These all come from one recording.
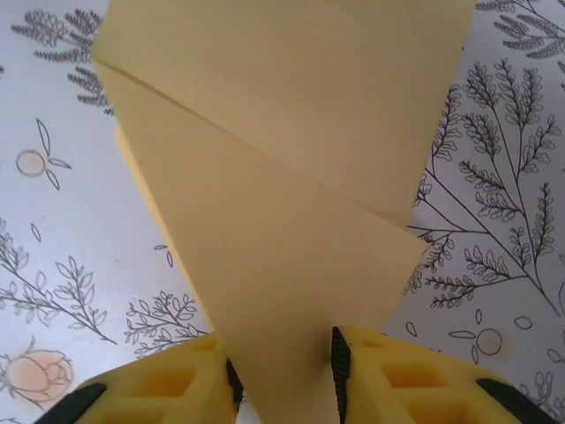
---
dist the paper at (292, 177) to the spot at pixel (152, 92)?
49 mm
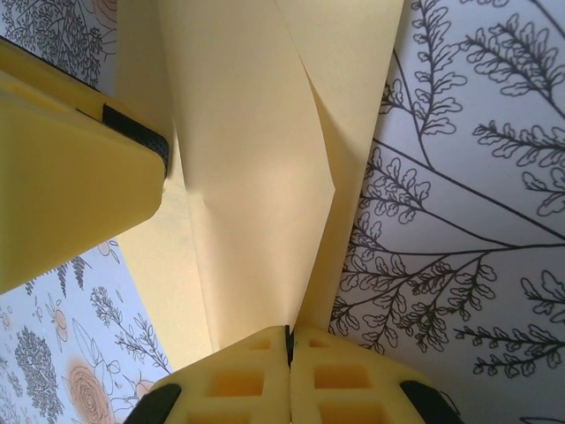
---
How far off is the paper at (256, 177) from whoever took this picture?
91 mm
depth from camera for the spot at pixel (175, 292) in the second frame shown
121 mm
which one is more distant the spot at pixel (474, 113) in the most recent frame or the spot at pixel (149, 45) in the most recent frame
the spot at pixel (149, 45) in the most recent frame
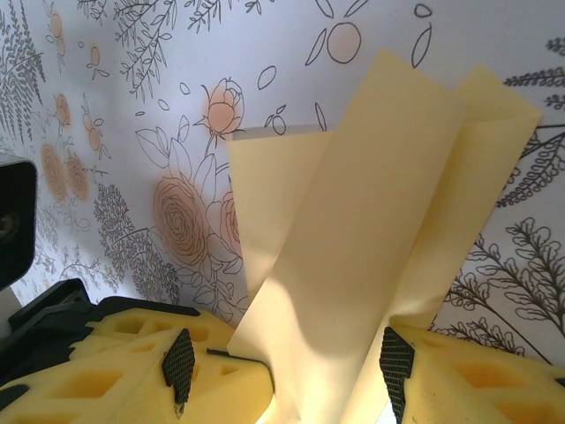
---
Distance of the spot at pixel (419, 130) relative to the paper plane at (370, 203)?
20 mm
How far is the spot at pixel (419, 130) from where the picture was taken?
73 mm
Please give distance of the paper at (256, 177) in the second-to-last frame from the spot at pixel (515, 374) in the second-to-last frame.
71 mm
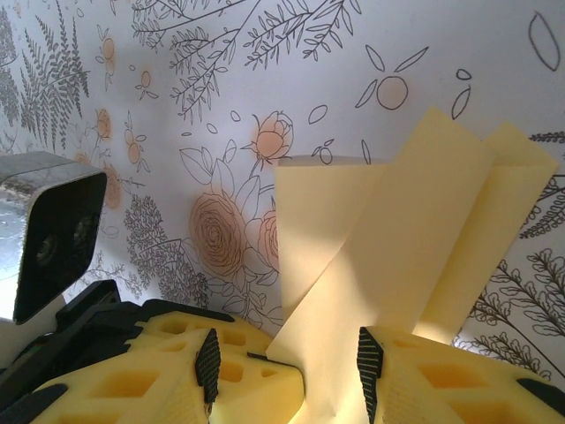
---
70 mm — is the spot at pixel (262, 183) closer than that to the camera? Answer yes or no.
no
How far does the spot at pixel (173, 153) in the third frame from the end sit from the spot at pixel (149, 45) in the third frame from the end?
35 mm
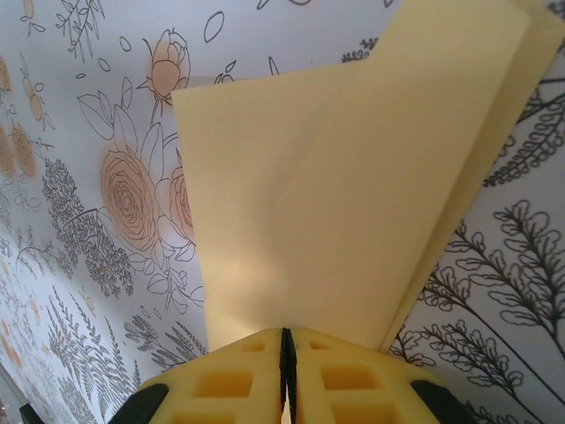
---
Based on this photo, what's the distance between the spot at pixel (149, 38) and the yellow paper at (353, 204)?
75 mm
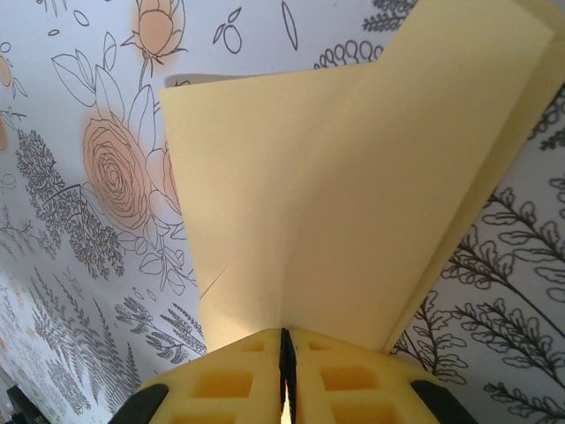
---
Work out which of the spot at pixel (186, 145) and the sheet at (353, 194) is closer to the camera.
the sheet at (353, 194)
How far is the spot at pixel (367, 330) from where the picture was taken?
76 mm
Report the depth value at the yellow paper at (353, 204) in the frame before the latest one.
69 mm
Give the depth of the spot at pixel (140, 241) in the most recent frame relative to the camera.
122 mm
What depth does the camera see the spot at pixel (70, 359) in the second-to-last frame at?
243 mm
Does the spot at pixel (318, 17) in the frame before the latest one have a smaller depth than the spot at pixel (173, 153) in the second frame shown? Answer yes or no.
yes
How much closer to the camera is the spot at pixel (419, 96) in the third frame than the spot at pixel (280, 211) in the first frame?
32 mm
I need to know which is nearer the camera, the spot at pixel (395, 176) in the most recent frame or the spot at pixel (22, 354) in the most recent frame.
the spot at pixel (395, 176) in the most recent frame
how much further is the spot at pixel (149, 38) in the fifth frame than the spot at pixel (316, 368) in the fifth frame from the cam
28 mm
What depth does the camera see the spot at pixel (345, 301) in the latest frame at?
77 mm
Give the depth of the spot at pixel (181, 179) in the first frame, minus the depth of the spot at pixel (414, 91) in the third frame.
27 mm
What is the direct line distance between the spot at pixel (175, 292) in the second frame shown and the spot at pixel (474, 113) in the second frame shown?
104 mm
